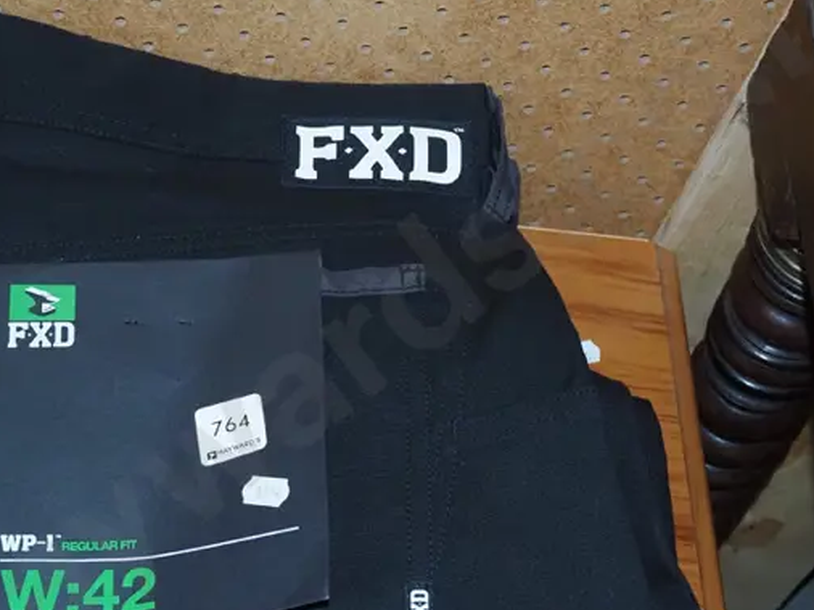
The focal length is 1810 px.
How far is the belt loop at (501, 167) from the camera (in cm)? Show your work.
Edges: (499, 98), (493, 220)
Real size ≈ 5.3 cm
Apparent size = √((499 - 493)² + (220 - 98)²) = 122 px
Distance from the camera = focal length · real size / apparent size = 1810 · 5.3 / 122 = 78.6 cm
